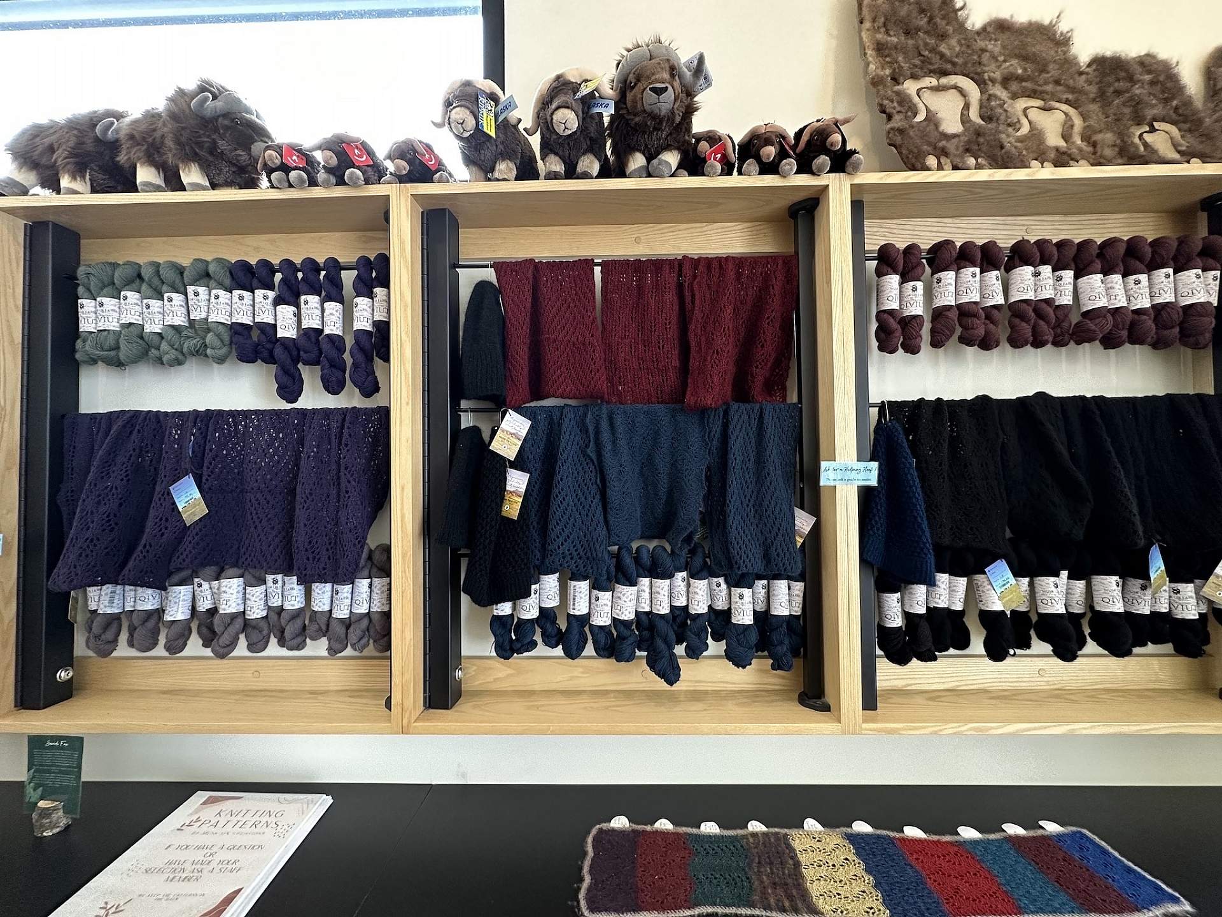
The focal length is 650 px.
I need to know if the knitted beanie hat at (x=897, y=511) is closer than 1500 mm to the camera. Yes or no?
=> Yes.
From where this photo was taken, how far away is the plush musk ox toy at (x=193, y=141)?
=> It's 971 mm away.
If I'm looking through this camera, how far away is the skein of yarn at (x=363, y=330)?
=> That's 1029 mm.
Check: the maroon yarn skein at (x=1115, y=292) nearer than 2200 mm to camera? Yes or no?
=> Yes.
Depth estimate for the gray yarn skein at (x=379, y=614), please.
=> Close to 1041 mm.
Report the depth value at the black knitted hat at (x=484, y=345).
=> Roughly 1010 mm.
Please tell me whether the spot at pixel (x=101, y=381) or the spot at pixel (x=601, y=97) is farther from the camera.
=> The spot at pixel (x=101, y=381) is further.
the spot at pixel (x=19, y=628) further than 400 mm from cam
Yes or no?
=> Yes.
